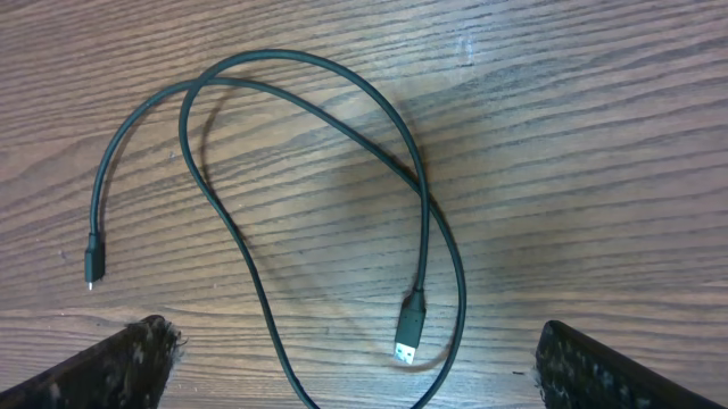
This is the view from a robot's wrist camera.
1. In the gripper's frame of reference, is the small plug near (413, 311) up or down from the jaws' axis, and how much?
2.9 in down
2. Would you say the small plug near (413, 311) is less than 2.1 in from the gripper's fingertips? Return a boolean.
False
